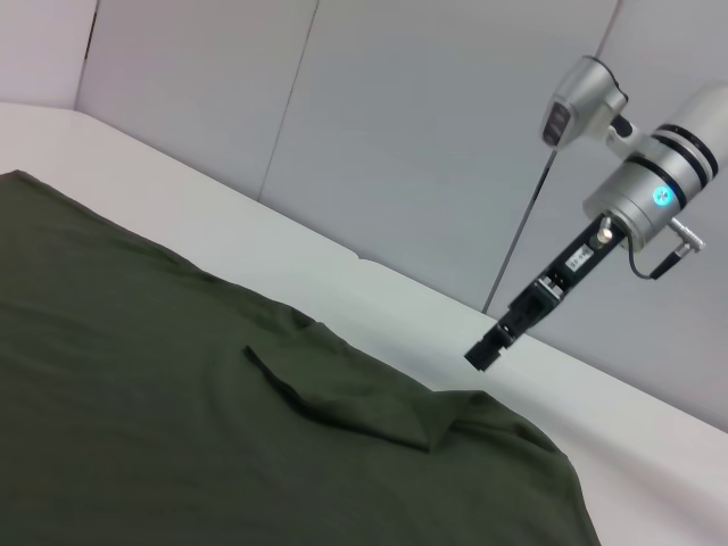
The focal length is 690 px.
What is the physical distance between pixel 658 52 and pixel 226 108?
0.58m

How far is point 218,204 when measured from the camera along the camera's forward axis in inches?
37.00

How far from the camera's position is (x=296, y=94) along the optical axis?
37.92 inches

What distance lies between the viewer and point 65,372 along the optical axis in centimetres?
45.0

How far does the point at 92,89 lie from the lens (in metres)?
1.11

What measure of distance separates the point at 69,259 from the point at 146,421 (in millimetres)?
238

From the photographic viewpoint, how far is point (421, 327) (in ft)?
2.52

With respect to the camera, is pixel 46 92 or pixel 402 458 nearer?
pixel 402 458

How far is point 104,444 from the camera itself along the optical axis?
39.8 centimetres

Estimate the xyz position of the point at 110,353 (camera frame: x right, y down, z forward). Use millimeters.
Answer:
(-172, 53, 490)

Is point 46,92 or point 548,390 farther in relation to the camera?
point 46,92

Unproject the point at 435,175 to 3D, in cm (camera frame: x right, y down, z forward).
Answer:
(10.2, -13.2, 89.4)

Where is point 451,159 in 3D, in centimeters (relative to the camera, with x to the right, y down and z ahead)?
(12.1, -15.0, 88.1)

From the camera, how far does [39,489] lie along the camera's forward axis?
347mm

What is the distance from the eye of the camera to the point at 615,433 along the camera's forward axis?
0.68 m

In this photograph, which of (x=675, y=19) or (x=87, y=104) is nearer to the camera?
(x=675, y=19)

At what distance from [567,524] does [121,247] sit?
46.5 centimetres

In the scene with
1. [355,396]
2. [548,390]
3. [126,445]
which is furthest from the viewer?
[548,390]

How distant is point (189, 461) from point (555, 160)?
588 mm

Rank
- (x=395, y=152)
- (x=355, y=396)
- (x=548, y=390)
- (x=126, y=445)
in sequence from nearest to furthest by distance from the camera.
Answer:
(x=126, y=445) → (x=355, y=396) → (x=548, y=390) → (x=395, y=152)

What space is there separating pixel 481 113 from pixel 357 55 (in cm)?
18.6

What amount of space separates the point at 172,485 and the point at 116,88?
867 millimetres

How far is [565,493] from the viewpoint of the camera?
51.6cm
